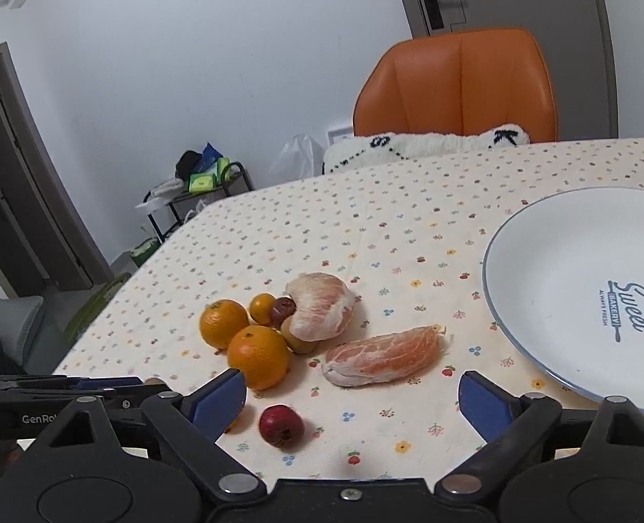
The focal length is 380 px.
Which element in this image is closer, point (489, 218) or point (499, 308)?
point (499, 308)

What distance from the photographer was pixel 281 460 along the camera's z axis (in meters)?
0.189

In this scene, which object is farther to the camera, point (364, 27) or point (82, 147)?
point (82, 147)

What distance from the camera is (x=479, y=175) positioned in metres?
0.400

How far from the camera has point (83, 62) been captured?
5.894 feet

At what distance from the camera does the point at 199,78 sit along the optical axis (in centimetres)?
173.6

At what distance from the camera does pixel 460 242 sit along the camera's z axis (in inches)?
11.91

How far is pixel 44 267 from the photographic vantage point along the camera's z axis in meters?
2.731

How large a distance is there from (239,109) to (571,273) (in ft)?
6.065

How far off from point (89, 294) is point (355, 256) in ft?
9.237

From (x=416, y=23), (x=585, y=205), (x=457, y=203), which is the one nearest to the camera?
(x=585, y=205)

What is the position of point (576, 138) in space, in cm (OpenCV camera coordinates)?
(113.3, -57.8, 137.9)

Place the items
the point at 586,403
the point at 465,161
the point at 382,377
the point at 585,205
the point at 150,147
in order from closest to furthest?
the point at 586,403, the point at 382,377, the point at 585,205, the point at 465,161, the point at 150,147

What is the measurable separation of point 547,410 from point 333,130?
178.4 cm

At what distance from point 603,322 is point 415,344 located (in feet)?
0.385

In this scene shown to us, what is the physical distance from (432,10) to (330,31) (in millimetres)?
451

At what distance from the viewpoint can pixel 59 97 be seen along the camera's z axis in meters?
1.975

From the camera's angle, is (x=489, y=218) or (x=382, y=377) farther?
(x=489, y=218)

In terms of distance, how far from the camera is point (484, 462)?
0.059 metres

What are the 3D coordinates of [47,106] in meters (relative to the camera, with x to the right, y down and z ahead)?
(-1.968, -1.122, 2.014)

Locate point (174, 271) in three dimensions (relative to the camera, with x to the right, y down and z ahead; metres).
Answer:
(-0.183, 0.010, 0.446)

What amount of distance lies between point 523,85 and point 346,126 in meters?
1.209

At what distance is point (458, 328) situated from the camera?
22.7 cm
